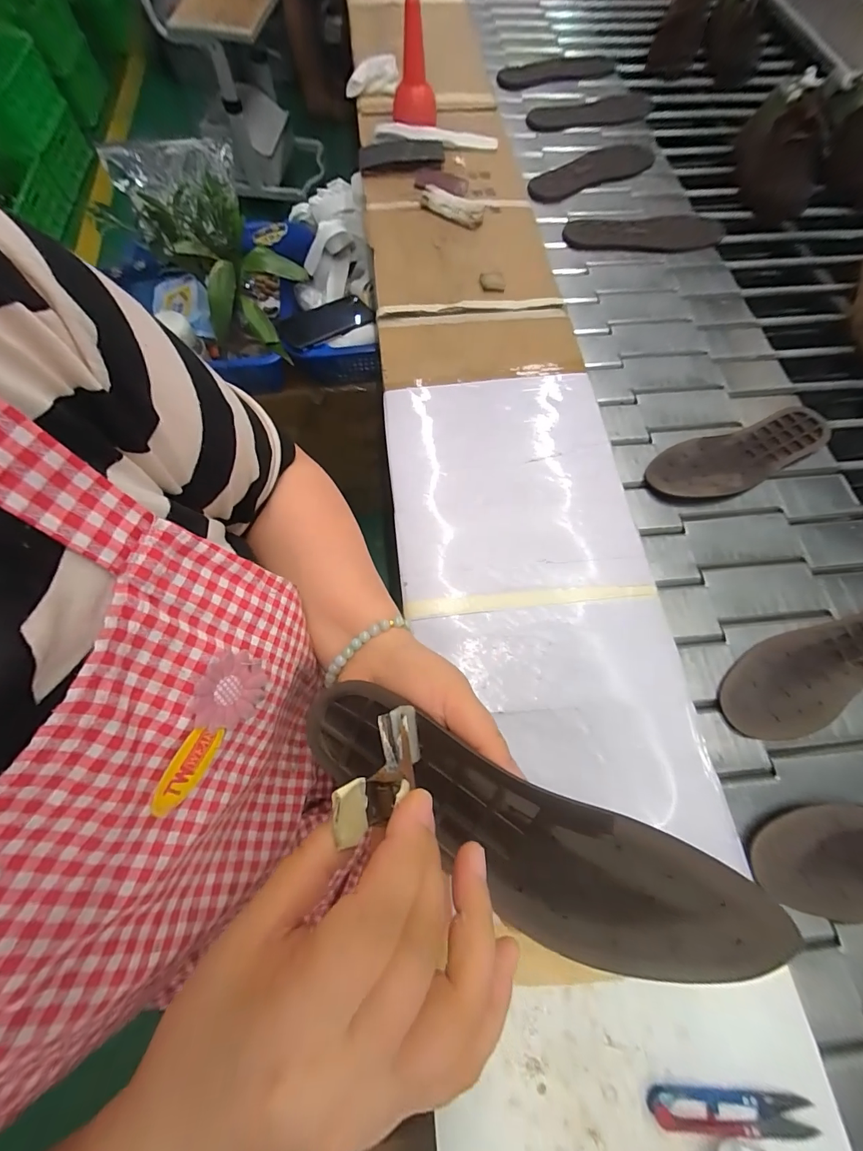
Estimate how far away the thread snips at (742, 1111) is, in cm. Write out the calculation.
Opposite edges: (652, 1116), (818, 1129)
True span ~ 10.4 cm
Span in the image = sqrt((818 - 652)**2 + (1129 - 1116)**2) = 167 px
Focal length ~ 410 px
Depth = focal length * true span / span in the image = 410 * 10.4 / 167 = 25.5 cm
